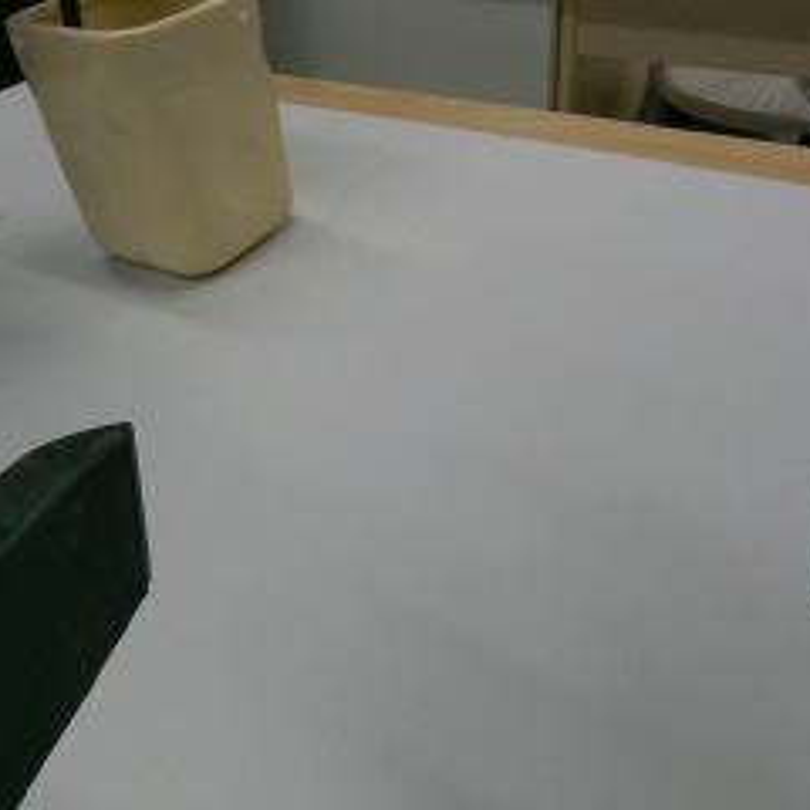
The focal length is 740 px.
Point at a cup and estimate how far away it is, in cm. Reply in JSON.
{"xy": [150, 79], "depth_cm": 27.5}
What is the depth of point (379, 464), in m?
0.245
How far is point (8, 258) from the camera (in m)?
0.372
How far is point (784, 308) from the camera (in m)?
0.292
